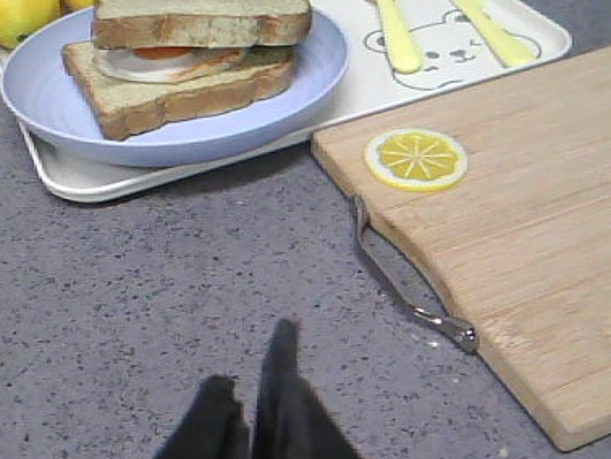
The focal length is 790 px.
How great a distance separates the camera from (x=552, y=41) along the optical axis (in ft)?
1.916

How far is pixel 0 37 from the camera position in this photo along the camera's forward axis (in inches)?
22.73

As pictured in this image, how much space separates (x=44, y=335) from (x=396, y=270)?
0.181 metres

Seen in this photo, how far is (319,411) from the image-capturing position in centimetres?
10.7

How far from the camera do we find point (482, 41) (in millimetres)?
598

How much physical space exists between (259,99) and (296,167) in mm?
57

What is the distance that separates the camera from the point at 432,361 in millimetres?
373

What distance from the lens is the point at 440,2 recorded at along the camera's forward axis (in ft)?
2.124

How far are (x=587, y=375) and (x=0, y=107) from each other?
0.414 metres

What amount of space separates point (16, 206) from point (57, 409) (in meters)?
0.157

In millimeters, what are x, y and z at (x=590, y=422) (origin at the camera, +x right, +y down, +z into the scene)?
(116, 79, 329)

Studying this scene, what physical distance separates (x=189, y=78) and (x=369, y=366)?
0.226 meters

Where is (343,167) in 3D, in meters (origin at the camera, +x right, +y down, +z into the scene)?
(0.022, -0.036, 0.460)

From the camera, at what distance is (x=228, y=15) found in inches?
18.98

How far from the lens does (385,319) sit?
0.393m

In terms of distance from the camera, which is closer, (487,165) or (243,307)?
(243,307)

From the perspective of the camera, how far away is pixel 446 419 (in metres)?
0.348

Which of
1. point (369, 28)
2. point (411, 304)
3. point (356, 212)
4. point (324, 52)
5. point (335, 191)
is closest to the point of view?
point (411, 304)

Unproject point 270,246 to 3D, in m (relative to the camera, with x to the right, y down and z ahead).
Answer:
(-0.019, 0.009, 0.434)

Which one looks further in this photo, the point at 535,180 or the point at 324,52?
the point at 324,52

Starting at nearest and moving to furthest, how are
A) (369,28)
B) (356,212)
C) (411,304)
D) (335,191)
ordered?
(411,304)
(356,212)
(335,191)
(369,28)

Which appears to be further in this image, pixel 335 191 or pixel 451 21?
pixel 451 21

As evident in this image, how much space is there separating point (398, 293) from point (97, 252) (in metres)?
0.165
